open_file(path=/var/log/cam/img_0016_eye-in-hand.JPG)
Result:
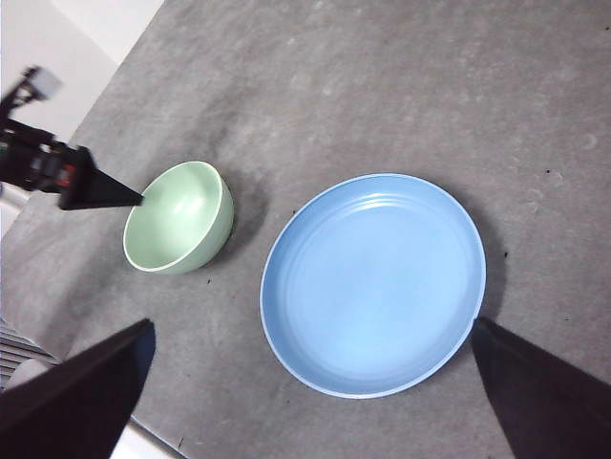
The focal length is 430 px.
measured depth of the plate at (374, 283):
37.7 centimetres
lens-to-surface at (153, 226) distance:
52.6 centimetres
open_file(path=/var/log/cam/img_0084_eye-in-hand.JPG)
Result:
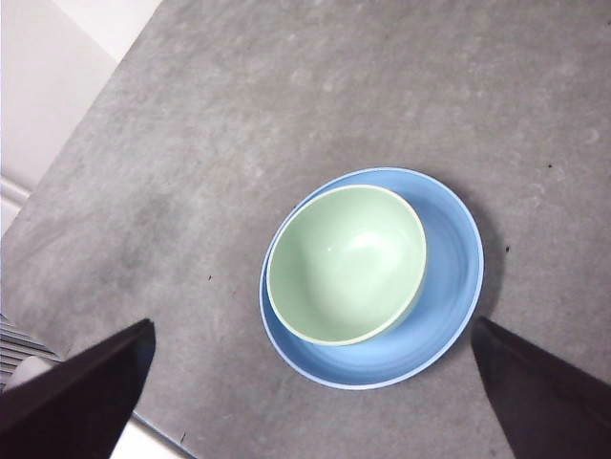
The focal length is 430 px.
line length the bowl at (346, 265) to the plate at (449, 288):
9.5 centimetres
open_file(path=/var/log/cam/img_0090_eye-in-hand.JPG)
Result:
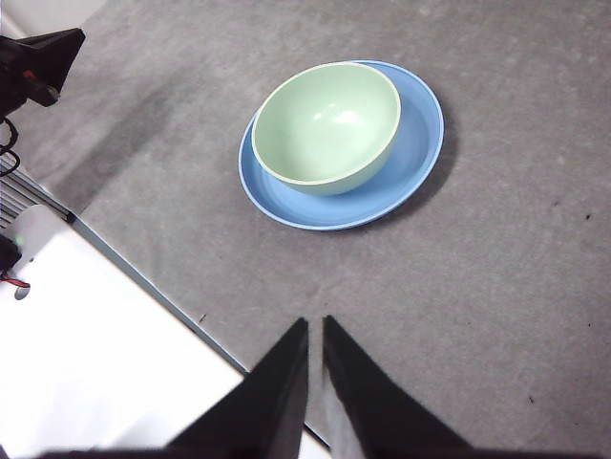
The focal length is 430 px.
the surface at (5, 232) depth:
50.2 centimetres
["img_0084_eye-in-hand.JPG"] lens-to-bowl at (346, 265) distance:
39.7 centimetres
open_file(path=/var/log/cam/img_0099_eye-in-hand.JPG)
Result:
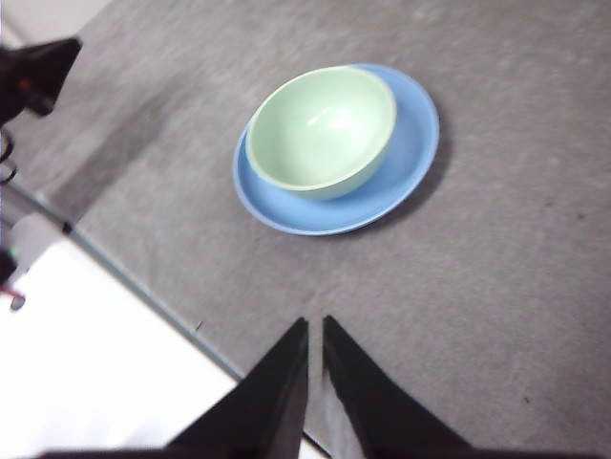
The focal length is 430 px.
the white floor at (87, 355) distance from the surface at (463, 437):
32.8 centimetres
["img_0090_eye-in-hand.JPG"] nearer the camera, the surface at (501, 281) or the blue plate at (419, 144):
the surface at (501, 281)
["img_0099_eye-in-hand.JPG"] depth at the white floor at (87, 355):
39.9 centimetres
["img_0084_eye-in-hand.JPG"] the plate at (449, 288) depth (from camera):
34.7 centimetres
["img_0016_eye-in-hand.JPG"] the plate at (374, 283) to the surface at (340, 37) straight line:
34.8 centimetres
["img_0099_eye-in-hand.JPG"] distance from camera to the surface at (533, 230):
34.1 centimetres
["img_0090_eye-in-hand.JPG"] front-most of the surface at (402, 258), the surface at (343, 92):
the surface at (402, 258)
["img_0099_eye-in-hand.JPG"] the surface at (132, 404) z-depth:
36.5 centimetres
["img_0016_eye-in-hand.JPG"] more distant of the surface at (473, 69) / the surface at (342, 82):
the surface at (342, 82)
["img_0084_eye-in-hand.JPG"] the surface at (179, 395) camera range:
41.7 centimetres
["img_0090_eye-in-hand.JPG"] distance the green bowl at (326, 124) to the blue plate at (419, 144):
9.5 centimetres
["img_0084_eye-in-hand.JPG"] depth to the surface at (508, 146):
38.0 centimetres
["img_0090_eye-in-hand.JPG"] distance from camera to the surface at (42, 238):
48.1 centimetres
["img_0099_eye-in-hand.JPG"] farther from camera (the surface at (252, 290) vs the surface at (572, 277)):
the surface at (252, 290)
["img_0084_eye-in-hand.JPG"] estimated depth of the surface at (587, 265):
31.0 centimetres
